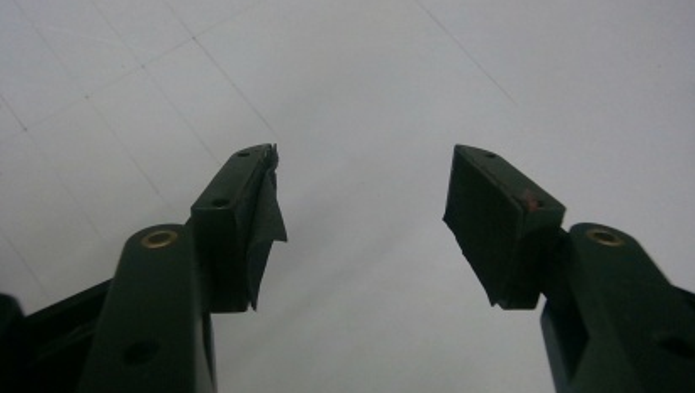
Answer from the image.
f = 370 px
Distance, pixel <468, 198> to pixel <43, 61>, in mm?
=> 210 mm
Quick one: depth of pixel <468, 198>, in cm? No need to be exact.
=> 10 cm
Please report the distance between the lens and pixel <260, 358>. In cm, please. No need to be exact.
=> 16 cm
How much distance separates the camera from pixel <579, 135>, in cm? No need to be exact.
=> 21 cm
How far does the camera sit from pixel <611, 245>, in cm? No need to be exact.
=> 7 cm
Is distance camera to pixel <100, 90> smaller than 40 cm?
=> yes
